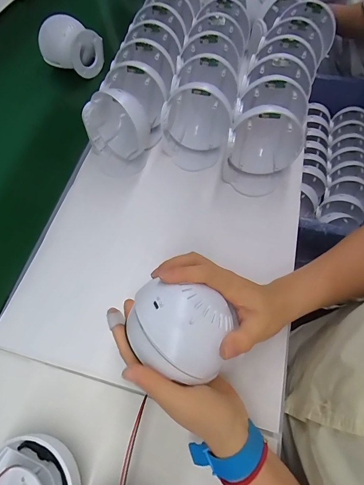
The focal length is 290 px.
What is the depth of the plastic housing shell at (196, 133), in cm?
48.0
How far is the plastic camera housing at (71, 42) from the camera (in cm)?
61.2
